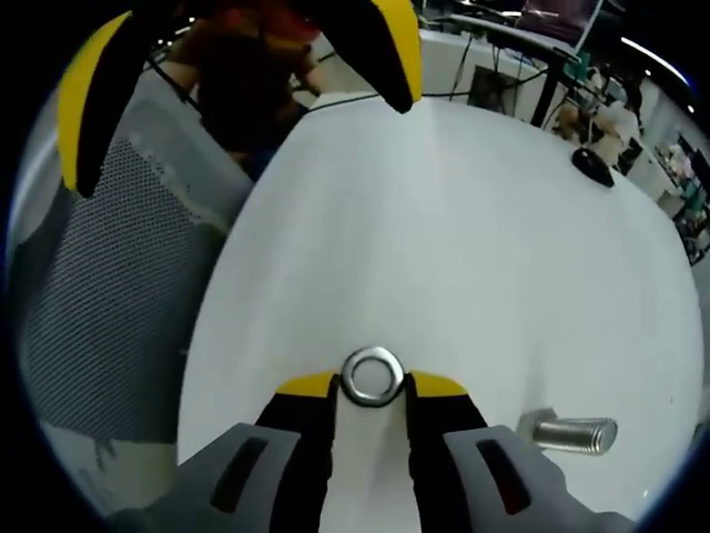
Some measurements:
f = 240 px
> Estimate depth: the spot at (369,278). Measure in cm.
Its depth is about 15.2 cm.
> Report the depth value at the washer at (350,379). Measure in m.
About 0.119 m.
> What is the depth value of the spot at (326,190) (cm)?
That's 19.2 cm.
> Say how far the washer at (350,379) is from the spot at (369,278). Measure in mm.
I'd say 65 mm.
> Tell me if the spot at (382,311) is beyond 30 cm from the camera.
no
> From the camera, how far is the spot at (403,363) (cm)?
Approximately 12.6 cm.
